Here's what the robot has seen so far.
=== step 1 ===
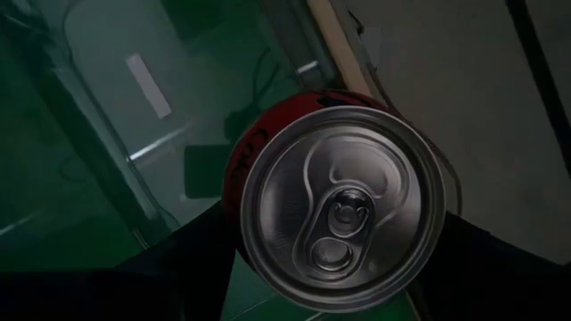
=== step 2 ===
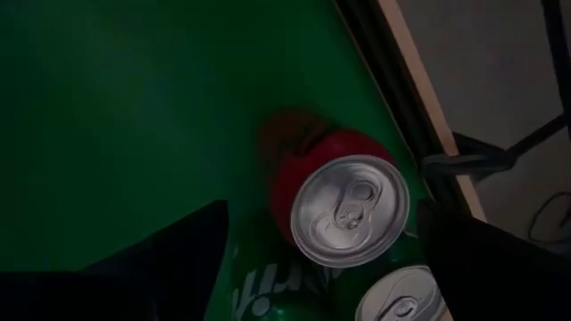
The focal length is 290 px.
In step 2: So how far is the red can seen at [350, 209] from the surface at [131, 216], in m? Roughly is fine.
About 0.19 metres

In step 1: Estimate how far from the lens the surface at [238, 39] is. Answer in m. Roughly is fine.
About 0.18 metres

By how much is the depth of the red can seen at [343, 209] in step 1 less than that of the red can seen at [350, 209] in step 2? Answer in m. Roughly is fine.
0.05 metres

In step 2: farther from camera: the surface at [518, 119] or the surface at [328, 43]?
The surface at [518, 119]

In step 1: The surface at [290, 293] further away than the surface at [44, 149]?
No

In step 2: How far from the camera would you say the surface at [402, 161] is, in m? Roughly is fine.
About 0.26 metres

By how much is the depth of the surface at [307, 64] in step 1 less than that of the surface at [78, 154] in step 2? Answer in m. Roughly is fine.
0.03 metres

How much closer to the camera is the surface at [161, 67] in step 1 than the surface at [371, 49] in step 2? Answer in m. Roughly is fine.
0.04 metres

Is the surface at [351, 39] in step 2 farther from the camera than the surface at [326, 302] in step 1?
Yes

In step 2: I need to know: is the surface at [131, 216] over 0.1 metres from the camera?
Yes

